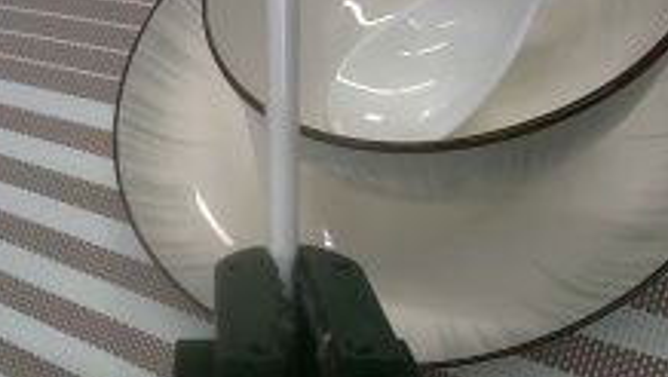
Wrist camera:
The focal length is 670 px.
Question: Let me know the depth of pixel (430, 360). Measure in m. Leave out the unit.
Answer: 0.165

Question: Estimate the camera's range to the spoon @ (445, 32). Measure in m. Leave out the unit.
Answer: 0.197

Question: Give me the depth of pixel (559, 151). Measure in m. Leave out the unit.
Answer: 0.154

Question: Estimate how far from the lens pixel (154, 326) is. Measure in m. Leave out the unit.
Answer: 0.216

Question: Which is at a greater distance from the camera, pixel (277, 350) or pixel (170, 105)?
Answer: pixel (170, 105)

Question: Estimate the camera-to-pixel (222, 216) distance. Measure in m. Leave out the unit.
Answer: 0.217

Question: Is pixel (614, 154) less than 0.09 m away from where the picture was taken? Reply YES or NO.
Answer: NO

